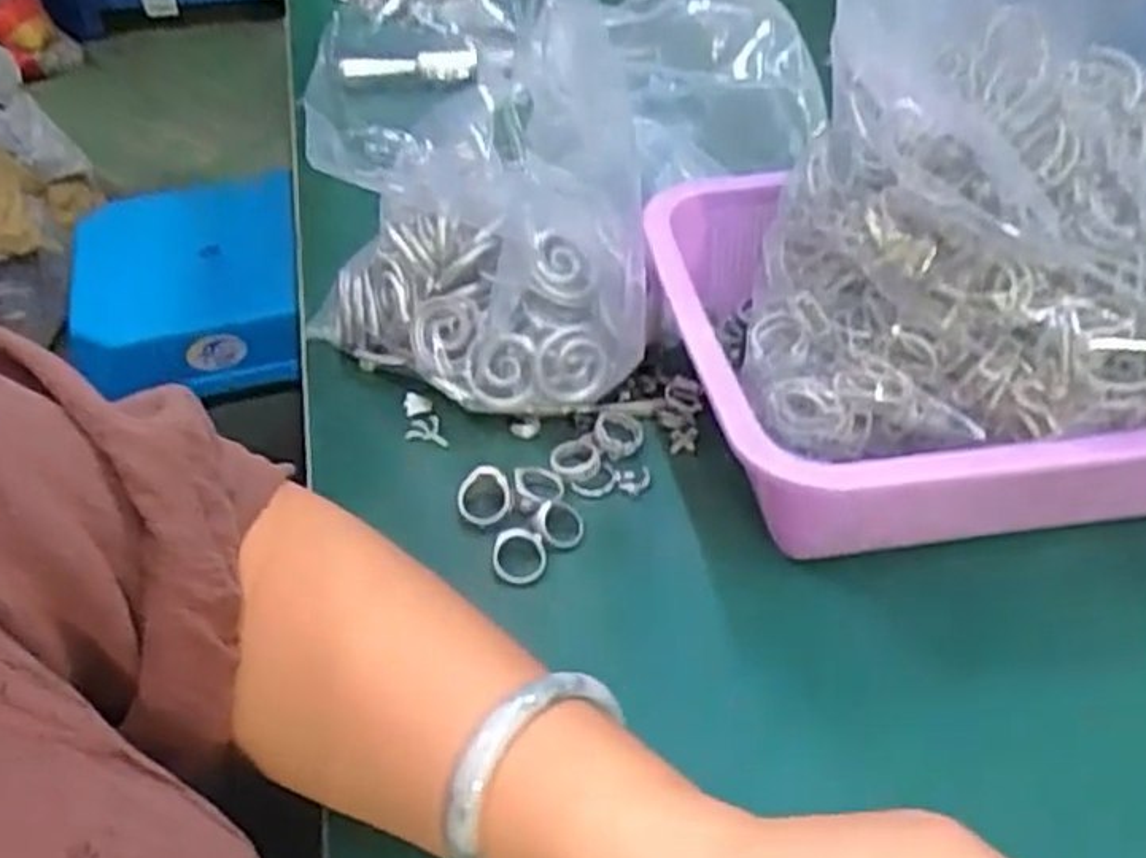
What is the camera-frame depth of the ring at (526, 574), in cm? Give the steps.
Edges: (519, 527), (519, 587)
Physical size across the line of sight ≈ 2.7 cm
Apparent size = 587 - 527 = 60 px
Focal length ≈ 1000 px
Distance = focal length × physical size / apparent size = 1000 × 2.7 / 60 = 45.0 cm
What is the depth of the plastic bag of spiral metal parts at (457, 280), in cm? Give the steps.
Edges: (308, 327), (647, 327)
Physical size across the line of sight ≈ 17.1 cm
Apparent size = 647 - 308 = 339 px
Distance = focal length × physical size / apparent size = 1000 × 17.1 / 339 = 50.4 cm
